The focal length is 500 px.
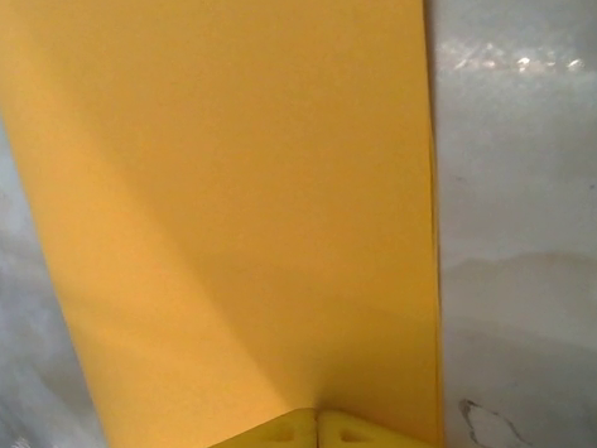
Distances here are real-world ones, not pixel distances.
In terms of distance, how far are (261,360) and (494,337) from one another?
45 millimetres

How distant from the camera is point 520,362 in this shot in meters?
0.066

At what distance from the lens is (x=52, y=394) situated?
162mm

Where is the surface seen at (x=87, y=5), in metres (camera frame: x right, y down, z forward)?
(-0.038, -0.040, 0.093)

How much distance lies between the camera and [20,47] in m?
0.109

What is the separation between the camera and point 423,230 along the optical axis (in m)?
0.068

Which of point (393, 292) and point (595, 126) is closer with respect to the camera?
point (595, 126)

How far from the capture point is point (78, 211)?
0.116m

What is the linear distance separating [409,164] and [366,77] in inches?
0.50

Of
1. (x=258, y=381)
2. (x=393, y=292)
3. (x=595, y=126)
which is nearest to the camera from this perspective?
(x=595, y=126)

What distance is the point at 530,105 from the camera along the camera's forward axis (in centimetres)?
5.6

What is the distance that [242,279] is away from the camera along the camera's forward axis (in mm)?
91

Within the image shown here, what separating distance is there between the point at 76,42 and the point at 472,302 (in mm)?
86

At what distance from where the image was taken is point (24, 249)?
140 millimetres

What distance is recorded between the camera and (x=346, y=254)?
76mm

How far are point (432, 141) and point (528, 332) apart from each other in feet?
0.092

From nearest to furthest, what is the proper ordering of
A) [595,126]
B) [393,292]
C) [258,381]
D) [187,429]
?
1. [595,126]
2. [393,292]
3. [258,381]
4. [187,429]

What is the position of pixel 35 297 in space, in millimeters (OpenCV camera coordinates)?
(-77, 21, 146)

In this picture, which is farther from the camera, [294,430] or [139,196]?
[139,196]

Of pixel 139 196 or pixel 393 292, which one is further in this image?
pixel 139 196

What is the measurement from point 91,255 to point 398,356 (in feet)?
0.257

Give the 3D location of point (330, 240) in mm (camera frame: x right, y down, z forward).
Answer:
(5, 3, 77)

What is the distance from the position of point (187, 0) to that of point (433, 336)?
6.4 cm
